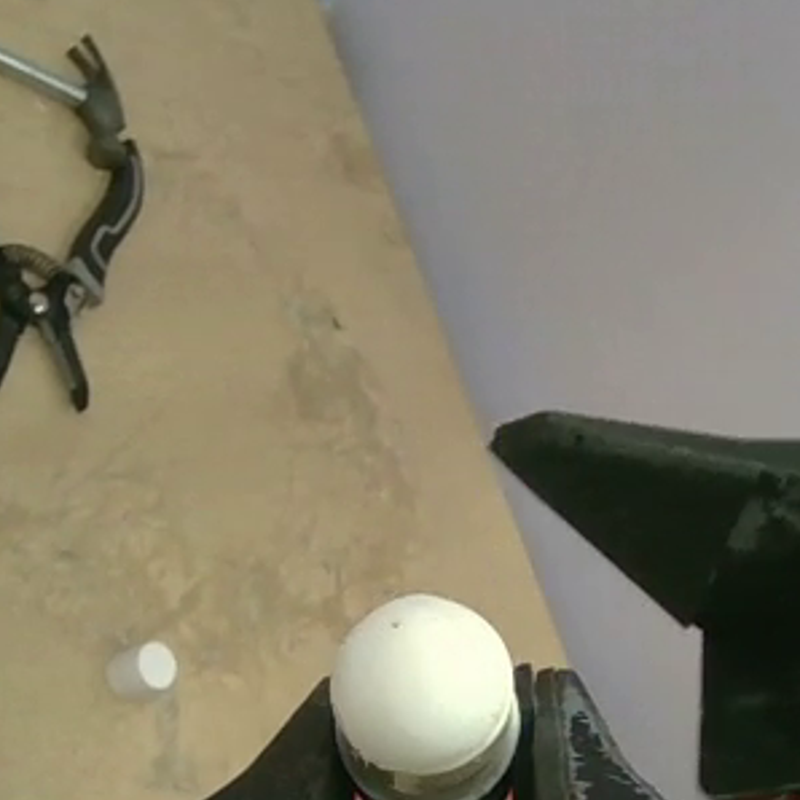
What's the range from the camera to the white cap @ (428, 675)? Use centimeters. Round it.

~11 cm

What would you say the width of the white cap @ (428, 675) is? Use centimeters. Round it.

~2 cm

